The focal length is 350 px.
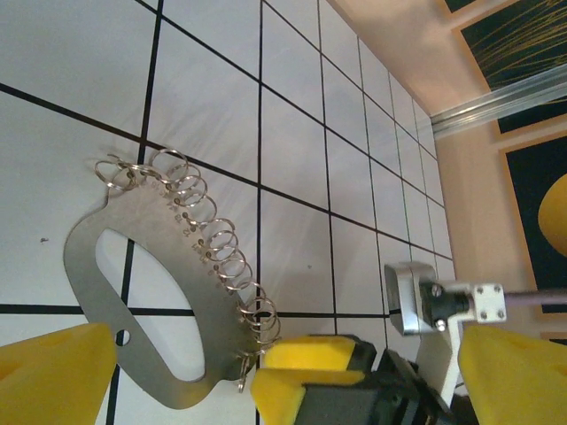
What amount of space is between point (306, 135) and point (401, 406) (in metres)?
0.25

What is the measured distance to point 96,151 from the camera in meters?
0.19

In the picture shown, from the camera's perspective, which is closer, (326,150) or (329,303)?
(329,303)

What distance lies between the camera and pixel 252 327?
0.808 feet

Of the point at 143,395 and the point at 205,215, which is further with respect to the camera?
the point at 205,215

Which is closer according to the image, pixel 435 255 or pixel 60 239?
pixel 60 239

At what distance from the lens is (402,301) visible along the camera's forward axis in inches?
8.10

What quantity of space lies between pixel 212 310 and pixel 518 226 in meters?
0.65

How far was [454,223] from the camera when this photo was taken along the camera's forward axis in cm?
72.7

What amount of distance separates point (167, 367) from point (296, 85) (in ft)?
0.93

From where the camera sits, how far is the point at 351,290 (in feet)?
1.17

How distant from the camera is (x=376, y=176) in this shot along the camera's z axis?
0.46 metres

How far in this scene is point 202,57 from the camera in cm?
26.7

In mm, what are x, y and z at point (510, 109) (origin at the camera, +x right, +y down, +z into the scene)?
(457, -210, 693)

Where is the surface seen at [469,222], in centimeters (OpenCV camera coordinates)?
(38.1, 1.7, 70.8)

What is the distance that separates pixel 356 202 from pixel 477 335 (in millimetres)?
322

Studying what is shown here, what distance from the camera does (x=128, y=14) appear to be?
224 millimetres

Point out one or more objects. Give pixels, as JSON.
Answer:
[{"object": "keyring", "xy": [177, 235]}]
